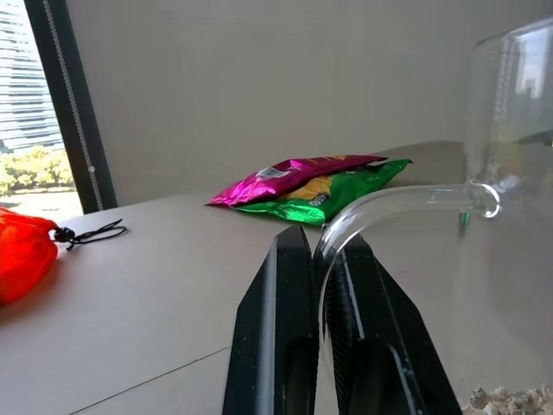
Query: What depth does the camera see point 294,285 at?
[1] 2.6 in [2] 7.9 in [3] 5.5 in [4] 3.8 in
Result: 1
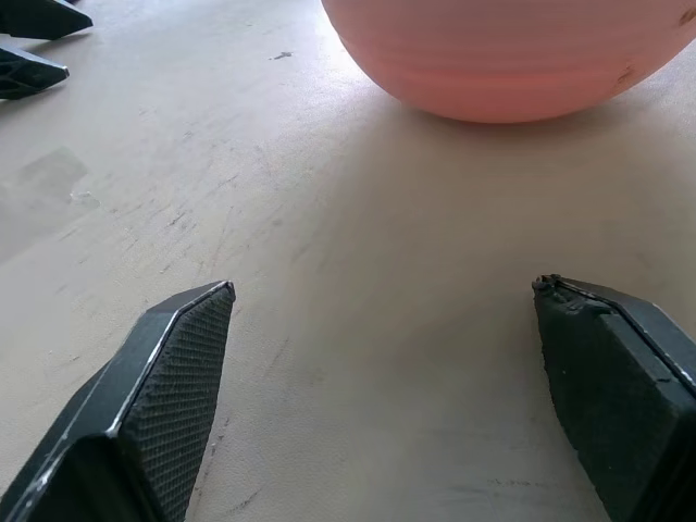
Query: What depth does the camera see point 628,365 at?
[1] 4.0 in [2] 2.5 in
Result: 2
